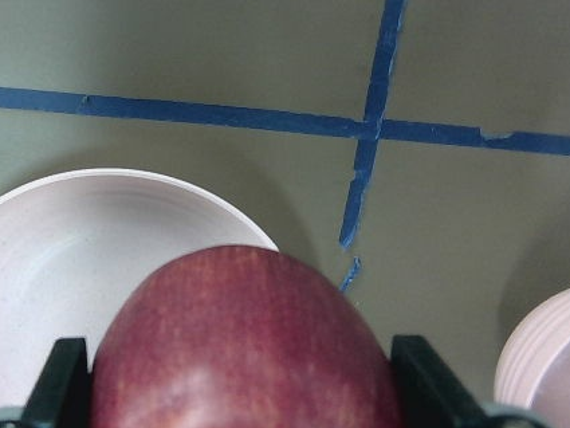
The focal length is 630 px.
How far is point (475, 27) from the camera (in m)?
0.292
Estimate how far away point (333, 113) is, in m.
0.304
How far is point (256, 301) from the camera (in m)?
0.125
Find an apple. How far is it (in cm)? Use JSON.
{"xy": [246, 419], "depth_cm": 10.6}
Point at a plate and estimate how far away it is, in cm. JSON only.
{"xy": [40, 269], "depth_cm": 32.2}
